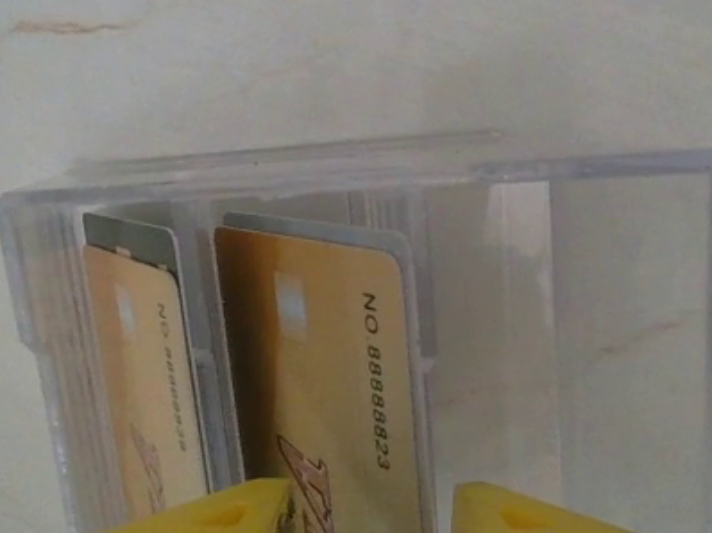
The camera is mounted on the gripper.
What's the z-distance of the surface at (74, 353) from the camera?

6.3 in

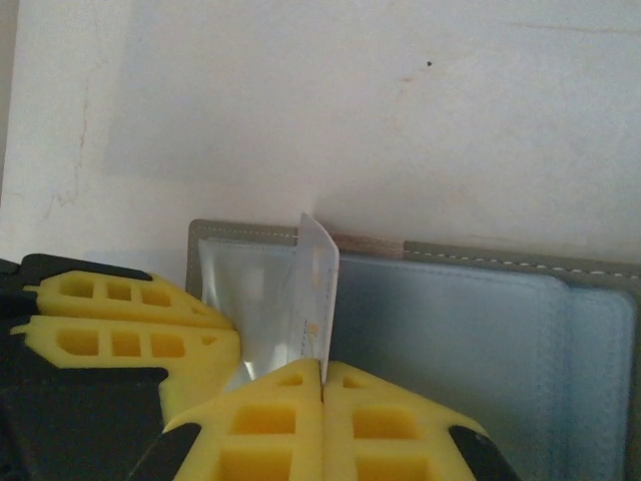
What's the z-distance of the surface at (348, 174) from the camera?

4.7 in

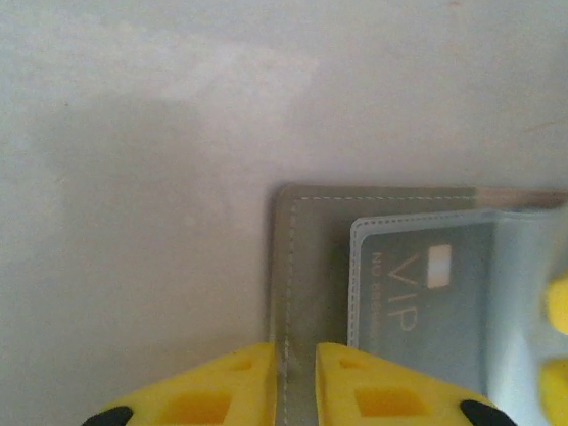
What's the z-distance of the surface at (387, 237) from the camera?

4.0 in

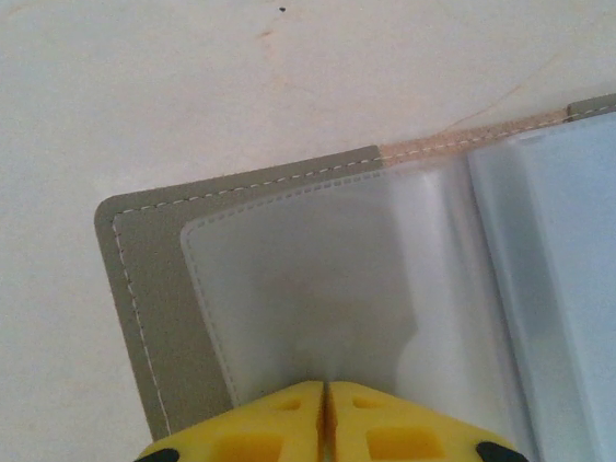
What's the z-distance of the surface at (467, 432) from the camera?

2.5 in

